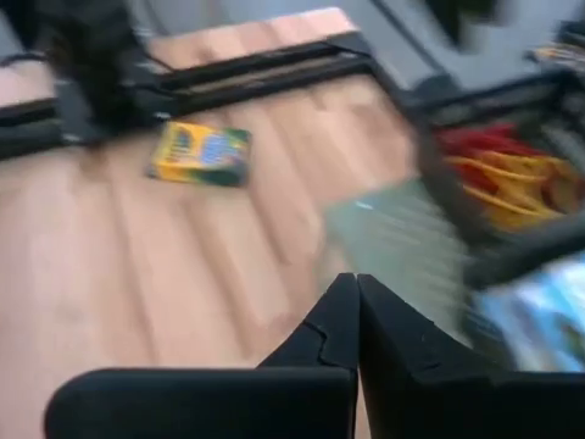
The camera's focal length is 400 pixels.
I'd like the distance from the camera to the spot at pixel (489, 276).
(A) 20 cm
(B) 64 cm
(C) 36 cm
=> A
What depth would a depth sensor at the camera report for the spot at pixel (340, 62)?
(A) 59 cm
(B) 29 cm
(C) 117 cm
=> A
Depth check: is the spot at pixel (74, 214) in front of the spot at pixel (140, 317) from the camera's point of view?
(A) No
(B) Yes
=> A
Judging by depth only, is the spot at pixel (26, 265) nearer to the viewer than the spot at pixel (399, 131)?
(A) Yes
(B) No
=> A
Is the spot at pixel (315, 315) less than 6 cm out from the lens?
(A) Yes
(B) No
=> B
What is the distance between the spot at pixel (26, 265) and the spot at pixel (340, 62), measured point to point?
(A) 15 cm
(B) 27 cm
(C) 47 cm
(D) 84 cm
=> C
